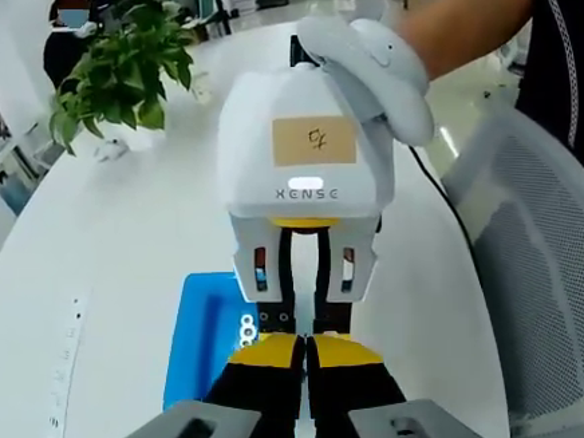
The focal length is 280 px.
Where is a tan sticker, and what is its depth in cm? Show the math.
Pixel: (304, 139)
Edges: (274, 142), (355, 138)
Span in the image = sqrt((355 - 274)^2 + (142 - 138)^2) = 81 px
Real span ≈ 2.5 cm
Depth = focal length * real span / span in the image = 280 * 2.5 / 81 = 8.6 cm
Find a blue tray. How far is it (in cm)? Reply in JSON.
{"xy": [206, 336], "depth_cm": 29.5}
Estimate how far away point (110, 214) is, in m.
0.483
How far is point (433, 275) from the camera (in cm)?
31.0
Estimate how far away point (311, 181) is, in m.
0.086
